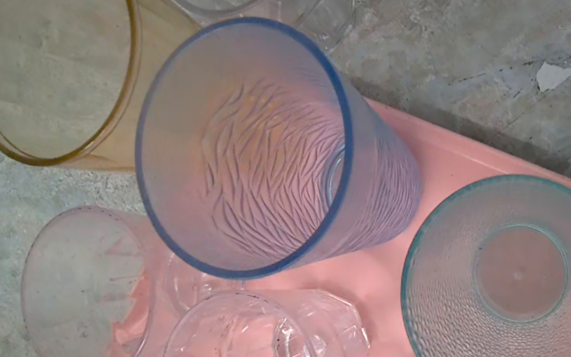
distance from camera to point [376, 318]: 28 cm
straight-line distance point [389, 340] to point [19, 248]: 31 cm
distance camera to point [567, 260]: 14 cm
